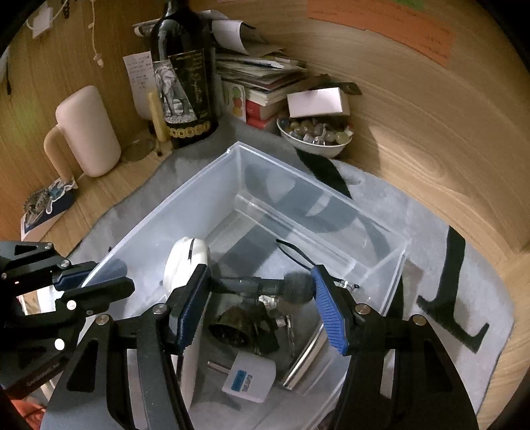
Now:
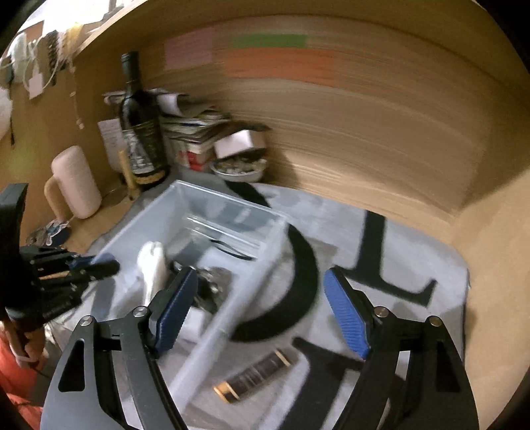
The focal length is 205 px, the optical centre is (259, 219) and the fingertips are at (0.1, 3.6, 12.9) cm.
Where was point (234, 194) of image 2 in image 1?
[308, 172]
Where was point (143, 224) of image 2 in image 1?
[180, 204]
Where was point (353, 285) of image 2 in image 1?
[431, 322]
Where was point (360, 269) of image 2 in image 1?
[439, 302]
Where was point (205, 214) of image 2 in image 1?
[267, 192]
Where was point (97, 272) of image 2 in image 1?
[97, 300]
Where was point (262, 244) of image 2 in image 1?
[351, 258]
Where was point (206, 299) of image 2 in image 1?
[264, 334]
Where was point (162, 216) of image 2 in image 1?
[207, 191]
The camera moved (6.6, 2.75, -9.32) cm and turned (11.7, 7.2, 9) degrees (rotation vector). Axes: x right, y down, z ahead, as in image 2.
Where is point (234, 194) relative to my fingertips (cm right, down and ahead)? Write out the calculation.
Same point in image 1: (308, 172)
Lens distortion: small
Without the rotation = (308, 172) rotated by (-11.7, -7.2, -9) degrees = (276, 210)
Shift in x = 276 - 234 = 42 px
Pixels from centre = 276 - 259 = 17 px
Depth = (focal length * move right - pixels from centre * move ahead) / shift = (205 * 6.6 - 17 * (-9.32)) / 42 = (1353 - (-158.44)) / 42 = 1511.44 / 42 = 36.0 cm
Right of the camera = (x - centre x) * depth / focal length = (234 - 259) * 36.0 / 205 = -4.4 cm
Down from the camera = (y - centre y) * depth / focal length = (194 - 219) * 36.0 / 205 = -4.4 cm
Offset = (right, down, depth) - fingertips = (-4.4, -4.4, 36.0) - (0.1, 3.6, 12.9) = (-4.5, -8.0, 23.1) cm
Between the fingers? no
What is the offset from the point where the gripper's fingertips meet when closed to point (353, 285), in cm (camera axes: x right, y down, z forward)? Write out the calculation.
Same point in image 1: (431, 322)
Lens distortion: too large to triangulate
Estimated depth: about 23.6 cm
Right of the camera: about 12.2 cm
Down from the camera: about 8.6 cm
Offset = (right, down, depth) - fingertips = (12.2, 8.6, 23.6) - (0.1, 3.6, 12.9) = (12.1, 5.0, 10.7) cm
Between the fingers? no
